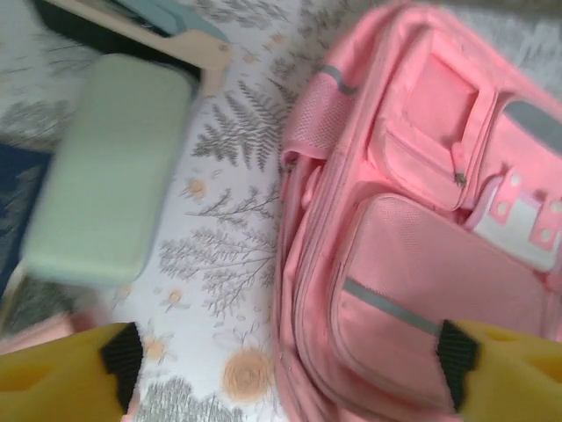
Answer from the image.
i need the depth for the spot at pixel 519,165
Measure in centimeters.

34.0 centimeters

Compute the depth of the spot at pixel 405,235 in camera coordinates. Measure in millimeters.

281 millimeters

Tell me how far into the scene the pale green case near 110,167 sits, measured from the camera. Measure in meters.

0.232 meters

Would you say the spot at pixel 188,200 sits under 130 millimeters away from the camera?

No

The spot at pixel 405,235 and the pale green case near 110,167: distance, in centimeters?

22.9 centimeters

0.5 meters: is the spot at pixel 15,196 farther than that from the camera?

No

